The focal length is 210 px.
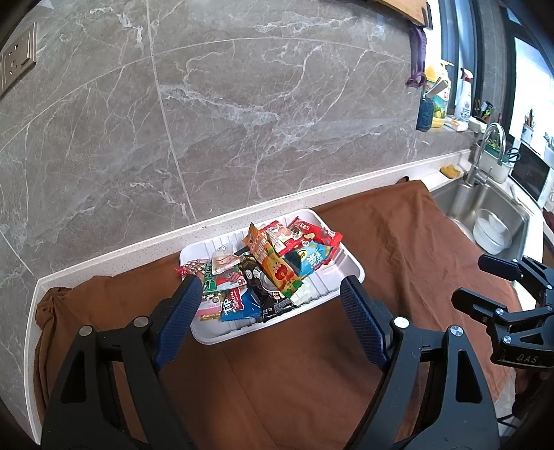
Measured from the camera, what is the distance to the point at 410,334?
6.2 centimetres

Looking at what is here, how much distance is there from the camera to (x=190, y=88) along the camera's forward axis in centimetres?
23.6

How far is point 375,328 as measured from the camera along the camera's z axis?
7.2 cm

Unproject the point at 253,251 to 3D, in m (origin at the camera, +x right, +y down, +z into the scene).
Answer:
(-0.029, 0.046, 0.333)

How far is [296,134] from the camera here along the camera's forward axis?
0.348 meters

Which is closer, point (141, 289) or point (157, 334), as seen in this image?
point (157, 334)

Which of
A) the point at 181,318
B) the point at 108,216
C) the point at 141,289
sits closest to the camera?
the point at 181,318

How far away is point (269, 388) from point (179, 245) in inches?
11.36

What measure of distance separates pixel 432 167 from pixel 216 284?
2.488ft

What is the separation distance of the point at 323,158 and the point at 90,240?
48.1 cm

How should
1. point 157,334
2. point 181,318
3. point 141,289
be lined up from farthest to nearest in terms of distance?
1. point 141,289
2. point 181,318
3. point 157,334

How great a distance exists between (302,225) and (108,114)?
359 millimetres

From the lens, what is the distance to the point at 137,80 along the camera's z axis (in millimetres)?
193

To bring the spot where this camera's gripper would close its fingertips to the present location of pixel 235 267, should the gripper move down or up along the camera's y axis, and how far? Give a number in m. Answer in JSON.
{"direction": "down", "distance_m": 0.033}

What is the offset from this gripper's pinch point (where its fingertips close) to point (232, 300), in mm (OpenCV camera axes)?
(-55, 77, 157)

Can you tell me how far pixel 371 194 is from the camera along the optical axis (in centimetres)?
48.7

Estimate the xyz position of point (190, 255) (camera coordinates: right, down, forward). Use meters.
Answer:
(-0.150, 0.062, 0.373)

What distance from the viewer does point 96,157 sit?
0.226m

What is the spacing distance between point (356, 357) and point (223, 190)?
1.117ft

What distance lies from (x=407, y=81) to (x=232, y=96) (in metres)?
0.418

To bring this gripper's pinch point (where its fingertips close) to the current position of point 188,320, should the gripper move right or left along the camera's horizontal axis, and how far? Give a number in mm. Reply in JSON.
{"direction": "left", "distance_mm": 42}

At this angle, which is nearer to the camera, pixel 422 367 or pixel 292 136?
pixel 422 367

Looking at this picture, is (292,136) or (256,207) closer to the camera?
(292,136)

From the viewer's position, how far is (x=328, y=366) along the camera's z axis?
235 mm

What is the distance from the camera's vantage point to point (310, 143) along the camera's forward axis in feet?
1.215

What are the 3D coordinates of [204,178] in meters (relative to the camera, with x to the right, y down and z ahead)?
(-0.110, -0.072, 0.333)

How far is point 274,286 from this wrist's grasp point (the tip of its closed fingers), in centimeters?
16.8
